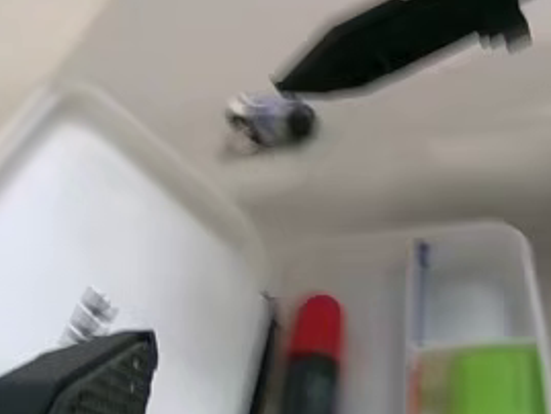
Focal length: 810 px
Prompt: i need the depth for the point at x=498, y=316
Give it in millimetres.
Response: ~247 millimetres

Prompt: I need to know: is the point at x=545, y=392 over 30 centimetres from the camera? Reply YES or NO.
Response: NO

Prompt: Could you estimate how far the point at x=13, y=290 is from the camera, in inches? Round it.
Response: ~8 inches

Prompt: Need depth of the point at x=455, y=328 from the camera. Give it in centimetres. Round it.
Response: ~25 centimetres

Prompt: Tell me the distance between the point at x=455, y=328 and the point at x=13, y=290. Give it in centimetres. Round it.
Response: ~13 centimetres

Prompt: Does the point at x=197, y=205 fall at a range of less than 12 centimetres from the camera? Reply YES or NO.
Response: NO

